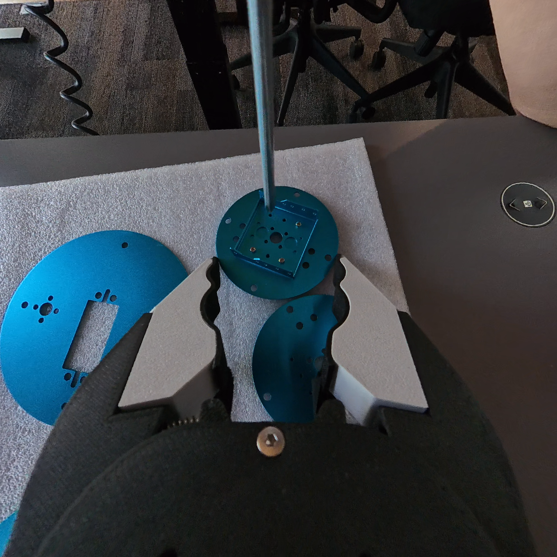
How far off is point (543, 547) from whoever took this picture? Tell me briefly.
Somewhere near 11.5 cm.

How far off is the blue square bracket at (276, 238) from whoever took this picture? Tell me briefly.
Somewhere near 15.3 cm.

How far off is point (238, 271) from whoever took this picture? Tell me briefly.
Somewhere near 14.4 cm.

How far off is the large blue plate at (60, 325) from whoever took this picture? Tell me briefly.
Somewhere near 14.6 cm.

